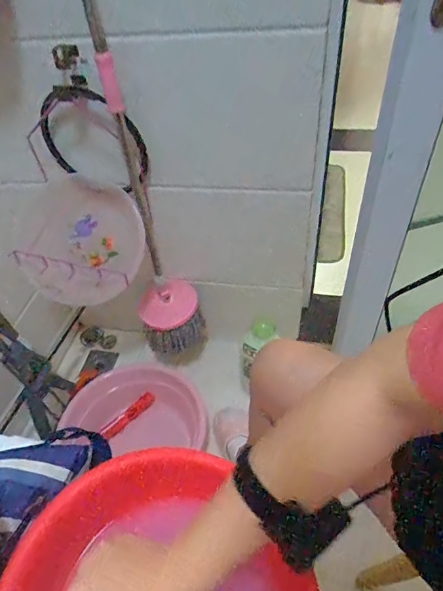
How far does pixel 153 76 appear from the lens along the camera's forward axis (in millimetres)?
807

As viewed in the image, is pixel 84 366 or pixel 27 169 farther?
pixel 84 366

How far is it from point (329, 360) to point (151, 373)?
0.60m

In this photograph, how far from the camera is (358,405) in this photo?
0.65 meters

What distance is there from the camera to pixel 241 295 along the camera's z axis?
1159 mm

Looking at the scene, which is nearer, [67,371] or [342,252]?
[67,371]

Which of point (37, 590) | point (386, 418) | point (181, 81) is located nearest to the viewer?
point (37, 590)

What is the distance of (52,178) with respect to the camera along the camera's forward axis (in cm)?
95.8

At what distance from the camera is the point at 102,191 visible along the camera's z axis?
3.055 ft

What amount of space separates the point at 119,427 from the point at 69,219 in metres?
0.56

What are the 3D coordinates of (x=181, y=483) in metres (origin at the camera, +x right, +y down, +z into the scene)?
(-0.048, 0.228, 0.489)

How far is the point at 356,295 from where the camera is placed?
91.6cm

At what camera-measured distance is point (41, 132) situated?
0.88 m

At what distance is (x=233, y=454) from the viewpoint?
3.364ft

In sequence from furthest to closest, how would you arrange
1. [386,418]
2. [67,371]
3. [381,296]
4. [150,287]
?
[67,371] > [150,287] > [381,296] > [386,418]

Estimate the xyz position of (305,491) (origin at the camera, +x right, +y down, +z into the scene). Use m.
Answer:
(0.143, 0.332, 0.684)

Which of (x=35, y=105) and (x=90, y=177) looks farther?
(x=90, y=177)

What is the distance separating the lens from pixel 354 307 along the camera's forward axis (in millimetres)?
941

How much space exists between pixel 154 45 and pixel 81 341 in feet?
2.88

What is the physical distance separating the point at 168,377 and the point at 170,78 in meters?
0.73

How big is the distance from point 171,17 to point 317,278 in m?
1.05

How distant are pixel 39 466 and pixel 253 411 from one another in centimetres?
34.5

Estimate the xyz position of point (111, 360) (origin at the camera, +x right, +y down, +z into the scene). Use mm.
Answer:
(-361, 213, 1317)
